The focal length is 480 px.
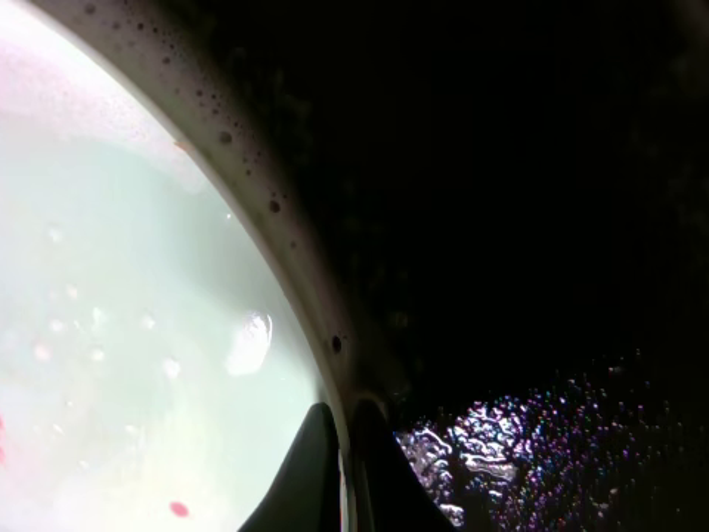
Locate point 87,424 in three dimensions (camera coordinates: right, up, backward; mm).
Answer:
(-68, -41, -119)

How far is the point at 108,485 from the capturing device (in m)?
0.12

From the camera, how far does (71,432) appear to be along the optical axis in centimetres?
12.1

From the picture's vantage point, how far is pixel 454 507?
0.10 meters

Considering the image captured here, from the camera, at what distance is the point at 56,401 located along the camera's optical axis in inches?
4.66

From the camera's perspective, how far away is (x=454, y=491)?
10.2 centimetres

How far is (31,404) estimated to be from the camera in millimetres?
121

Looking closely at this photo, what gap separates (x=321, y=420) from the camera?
0.08 m

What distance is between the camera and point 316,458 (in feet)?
0.23

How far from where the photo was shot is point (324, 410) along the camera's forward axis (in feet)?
0.28

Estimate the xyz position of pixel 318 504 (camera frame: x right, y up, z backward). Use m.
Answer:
(-0.005, -0.030, -0.060)
